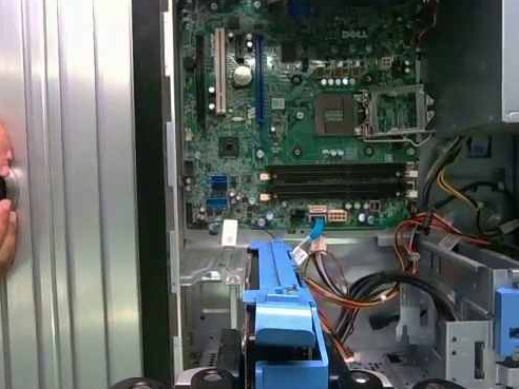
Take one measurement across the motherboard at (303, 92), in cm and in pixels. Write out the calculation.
True size ≈ 21.8 cm
Edges: (303, 18), (305, 227)
Size in the image = √((305 − 303)² + (227 − 18)²) = 209 px
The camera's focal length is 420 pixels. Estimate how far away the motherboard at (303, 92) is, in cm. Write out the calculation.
Distance from the camera = focal length × true size / size in the image = 420 × 21.8 / 209 = 43.8 cm
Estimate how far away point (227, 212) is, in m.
0.44
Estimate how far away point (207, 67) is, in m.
0.43
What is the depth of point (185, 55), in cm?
43.5
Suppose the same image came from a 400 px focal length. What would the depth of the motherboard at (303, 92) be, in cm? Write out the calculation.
Distance from the camera = focal length × true size / size in the image = 400 × 21.8 / 209 = 41.7 cm
